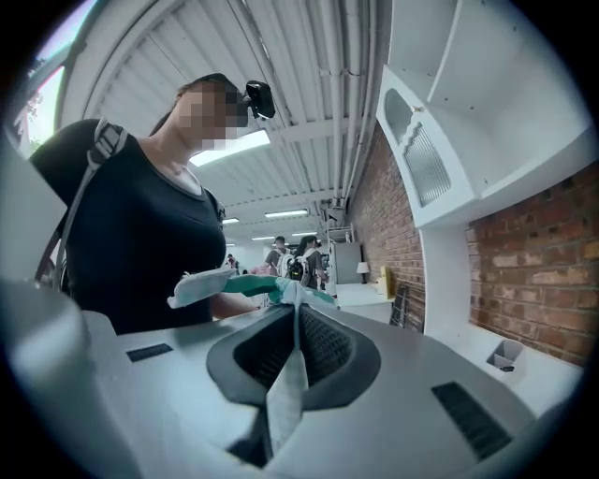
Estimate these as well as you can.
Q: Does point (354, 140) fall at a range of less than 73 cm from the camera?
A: no
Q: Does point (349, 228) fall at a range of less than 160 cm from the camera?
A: no
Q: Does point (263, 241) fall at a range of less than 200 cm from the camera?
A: no
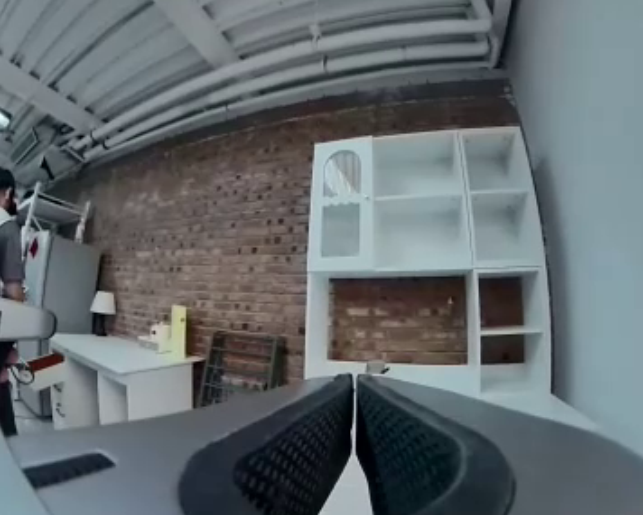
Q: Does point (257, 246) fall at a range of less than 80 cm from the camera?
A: no
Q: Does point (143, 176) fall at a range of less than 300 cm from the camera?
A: yes
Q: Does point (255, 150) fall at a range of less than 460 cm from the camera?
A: yes
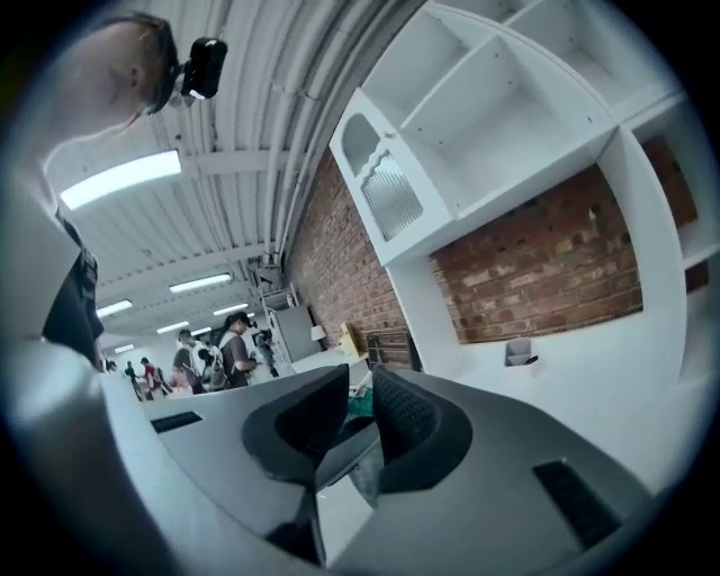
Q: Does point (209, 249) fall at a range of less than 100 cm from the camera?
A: no
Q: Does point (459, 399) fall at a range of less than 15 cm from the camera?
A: yes
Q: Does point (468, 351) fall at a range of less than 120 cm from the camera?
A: yes
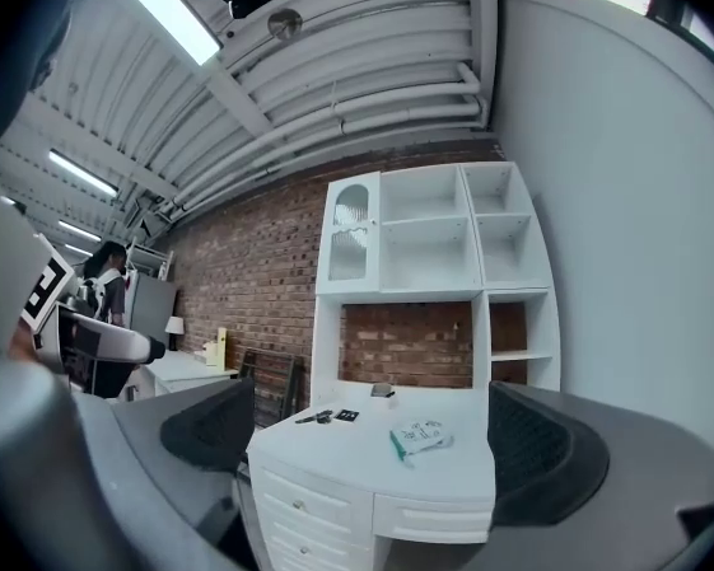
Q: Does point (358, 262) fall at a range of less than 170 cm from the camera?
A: yes
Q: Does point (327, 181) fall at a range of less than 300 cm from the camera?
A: yes
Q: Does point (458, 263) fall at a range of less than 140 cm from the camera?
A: yes
